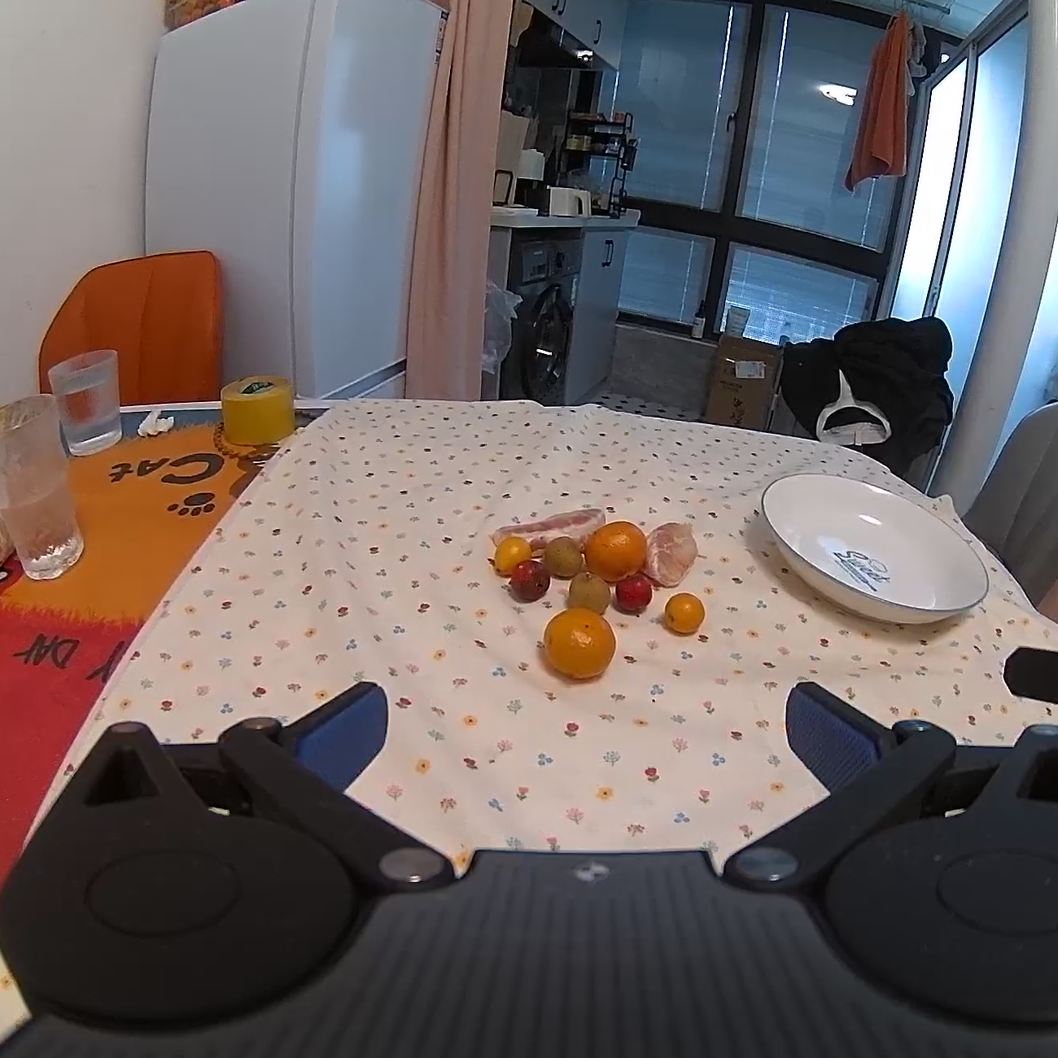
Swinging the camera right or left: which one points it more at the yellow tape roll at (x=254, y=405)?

Left.

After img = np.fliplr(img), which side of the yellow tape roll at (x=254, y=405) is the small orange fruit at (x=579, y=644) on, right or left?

Left.

